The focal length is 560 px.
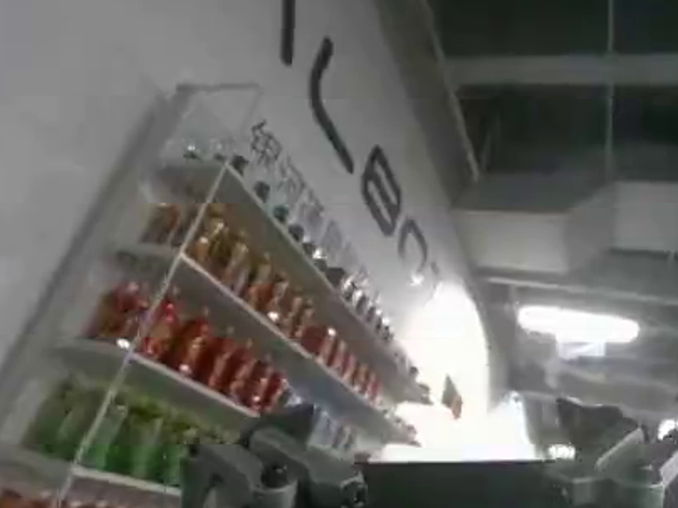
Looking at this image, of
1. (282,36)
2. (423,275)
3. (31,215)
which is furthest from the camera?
(423,275)

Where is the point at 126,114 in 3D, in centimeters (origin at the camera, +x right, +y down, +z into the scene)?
(-67.8, -44.8, 192.6)

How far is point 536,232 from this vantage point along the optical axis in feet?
15.781

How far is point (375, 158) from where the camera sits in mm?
3560

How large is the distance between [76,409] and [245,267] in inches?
27.04

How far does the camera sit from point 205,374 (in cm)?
197.3

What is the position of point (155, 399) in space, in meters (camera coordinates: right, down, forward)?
(-0.587, 0.474, 1.867)

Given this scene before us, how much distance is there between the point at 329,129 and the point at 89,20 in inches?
56.66

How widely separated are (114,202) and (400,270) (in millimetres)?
2519

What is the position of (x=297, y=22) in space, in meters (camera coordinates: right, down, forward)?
(-0.183, -1.088, 2.717)

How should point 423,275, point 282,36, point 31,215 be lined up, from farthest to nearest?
point 423,275
point 282,36
point 31,215

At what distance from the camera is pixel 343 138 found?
3.189 metres

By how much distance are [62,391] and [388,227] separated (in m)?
2.478

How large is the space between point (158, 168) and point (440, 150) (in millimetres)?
3137

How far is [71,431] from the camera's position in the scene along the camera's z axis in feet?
5.357

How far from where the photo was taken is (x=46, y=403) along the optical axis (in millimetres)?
1710

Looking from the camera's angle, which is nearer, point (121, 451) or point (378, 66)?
point (121, 451)

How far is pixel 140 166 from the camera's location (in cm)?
192.3

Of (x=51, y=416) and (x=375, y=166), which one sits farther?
(x=375, y=166)

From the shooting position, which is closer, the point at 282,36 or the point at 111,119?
the point at 111,119

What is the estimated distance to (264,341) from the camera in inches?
87.31

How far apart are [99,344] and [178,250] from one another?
1.109ft

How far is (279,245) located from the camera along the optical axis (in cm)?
217.0
